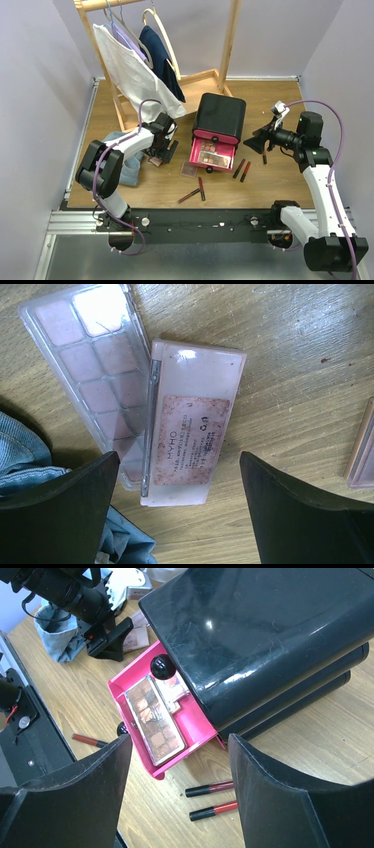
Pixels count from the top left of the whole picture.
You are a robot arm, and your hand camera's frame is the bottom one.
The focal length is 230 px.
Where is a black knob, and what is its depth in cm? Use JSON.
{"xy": [162, 665], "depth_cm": 25.7}
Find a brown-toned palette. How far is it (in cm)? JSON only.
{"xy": [154, 722], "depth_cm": 31.9}
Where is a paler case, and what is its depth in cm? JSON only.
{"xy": [172, 690], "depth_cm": 33.0}
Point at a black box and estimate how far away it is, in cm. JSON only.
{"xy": [263, 638], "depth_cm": 20.5}
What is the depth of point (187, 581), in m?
0.256
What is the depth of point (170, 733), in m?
0.304
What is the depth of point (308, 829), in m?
0.056
